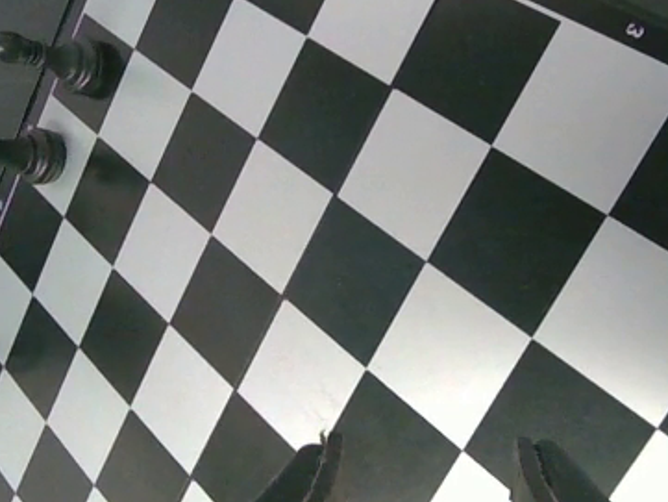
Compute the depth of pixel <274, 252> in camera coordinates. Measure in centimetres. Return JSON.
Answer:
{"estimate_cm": 20.0}
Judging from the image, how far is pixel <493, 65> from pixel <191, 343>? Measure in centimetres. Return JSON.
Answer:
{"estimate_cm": 11.8}
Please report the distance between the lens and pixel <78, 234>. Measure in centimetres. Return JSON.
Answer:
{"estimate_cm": 25.1}
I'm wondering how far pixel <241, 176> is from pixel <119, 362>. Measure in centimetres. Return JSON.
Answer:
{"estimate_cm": 7.5}
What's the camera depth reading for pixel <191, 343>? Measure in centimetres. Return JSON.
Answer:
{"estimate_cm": 21.8}
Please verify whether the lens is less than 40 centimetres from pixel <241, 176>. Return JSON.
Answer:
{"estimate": true}
